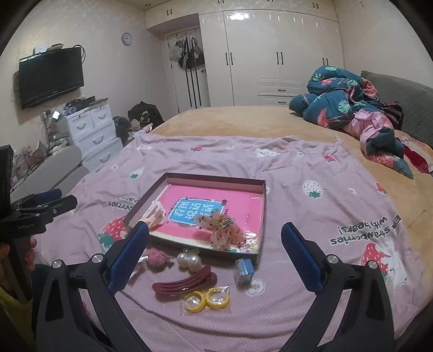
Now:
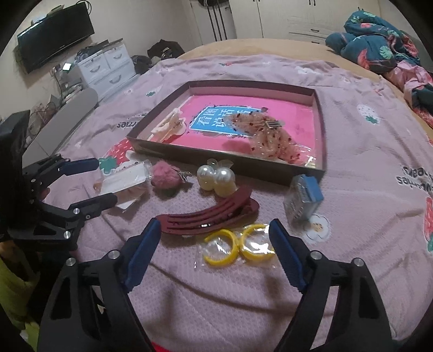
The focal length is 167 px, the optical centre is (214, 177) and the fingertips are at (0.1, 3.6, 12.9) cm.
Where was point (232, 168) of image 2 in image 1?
[199, 254]
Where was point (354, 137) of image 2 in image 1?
[293, 218]
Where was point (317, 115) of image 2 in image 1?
[263, 204]
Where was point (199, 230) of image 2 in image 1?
[181, 291]
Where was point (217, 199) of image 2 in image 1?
[191, 273]
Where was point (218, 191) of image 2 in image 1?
[191, 269]
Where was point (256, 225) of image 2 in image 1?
[215, 288]
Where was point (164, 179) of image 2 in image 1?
[156, 261]
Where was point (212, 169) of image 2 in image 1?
[186, 255]
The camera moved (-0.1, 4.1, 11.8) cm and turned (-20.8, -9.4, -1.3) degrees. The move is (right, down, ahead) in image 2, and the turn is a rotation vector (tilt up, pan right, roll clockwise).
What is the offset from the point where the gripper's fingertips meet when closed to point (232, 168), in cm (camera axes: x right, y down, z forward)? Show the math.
Match in image 1: (199, 254)
Lens distortion: too large to triangulate
Depth: about 19.9 cm
Right of the camera = (x - centre x) * depth / focal length = (232 - 214) * 19.9 / 167 = 2.1 cm
Down from the camera = (y - centre y) * depth / focal length = (168 - 177) * 19.9 / 167 = -1.1 cm
Offset = (right, down, depth) - fingertips = (2.1, -1.1, 19.9) - (0.1, 3.6, 12.9) = (2.0, -4.7, 7.0) cm
Between the fingers? no
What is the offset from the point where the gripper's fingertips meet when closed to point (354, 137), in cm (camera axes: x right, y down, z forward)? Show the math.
Match in image 1: (293, 218)
Lens distortion: too large to triangulate
Depth: about 19.9 cm
Right of the camera: about 23.3 cm
Down from the camera: about -6.7 cm
Offset = (right, down, depth) - fingertips = (23.3, -6.7, 19.9) - (0.1, 3.6, 12.9) = (23.2, -10.3, 7.0) cm
Between the fingers? no
